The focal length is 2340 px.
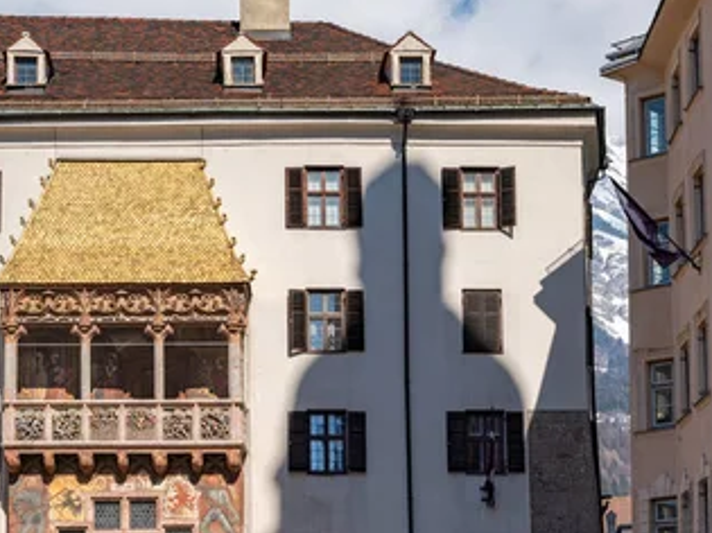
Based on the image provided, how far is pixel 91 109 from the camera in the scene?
2343 inches

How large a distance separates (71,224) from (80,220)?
0.26 meters

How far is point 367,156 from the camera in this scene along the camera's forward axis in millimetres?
59521

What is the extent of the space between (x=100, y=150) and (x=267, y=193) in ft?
14.6

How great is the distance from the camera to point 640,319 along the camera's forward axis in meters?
55.3

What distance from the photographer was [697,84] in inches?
1999

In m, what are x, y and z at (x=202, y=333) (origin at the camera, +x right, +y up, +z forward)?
(-3.83, -1.66, 58.21)

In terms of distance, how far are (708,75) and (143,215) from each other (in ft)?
52.6

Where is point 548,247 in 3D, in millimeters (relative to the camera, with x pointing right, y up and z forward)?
(4811, 485, 59003)

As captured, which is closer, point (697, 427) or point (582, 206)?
point (697, 427)

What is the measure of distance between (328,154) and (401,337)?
200 inches

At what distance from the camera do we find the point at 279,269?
58.9 m

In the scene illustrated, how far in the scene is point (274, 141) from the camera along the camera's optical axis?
2344 inches

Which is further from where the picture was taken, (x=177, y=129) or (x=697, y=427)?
(x=177, y=129)

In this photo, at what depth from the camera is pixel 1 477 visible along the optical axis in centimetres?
5738

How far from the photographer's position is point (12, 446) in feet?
185

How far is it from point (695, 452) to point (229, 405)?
1236cm

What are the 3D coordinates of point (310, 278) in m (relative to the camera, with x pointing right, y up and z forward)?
(-1.14, -0.31, 58.83)

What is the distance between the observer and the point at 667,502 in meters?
54.1

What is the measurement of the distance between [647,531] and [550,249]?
821 cm
